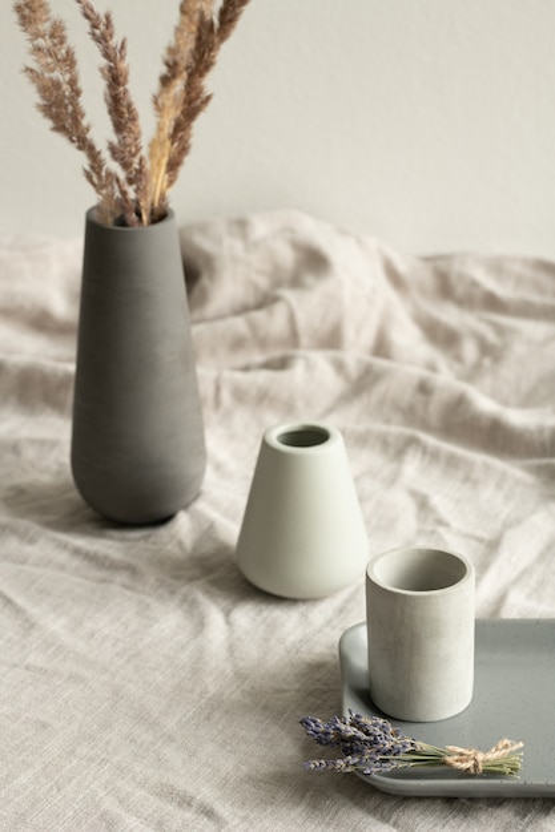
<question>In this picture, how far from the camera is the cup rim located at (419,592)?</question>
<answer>1.21 meters.</answer>
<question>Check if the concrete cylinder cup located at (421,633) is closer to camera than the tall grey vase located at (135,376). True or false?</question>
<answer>True.</answer>
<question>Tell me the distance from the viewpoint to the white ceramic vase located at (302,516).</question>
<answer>1.37 meters.</answer>
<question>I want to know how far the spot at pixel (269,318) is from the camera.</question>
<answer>1.77 meters.</answer>
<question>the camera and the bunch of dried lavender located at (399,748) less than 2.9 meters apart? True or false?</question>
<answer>True.</answer>
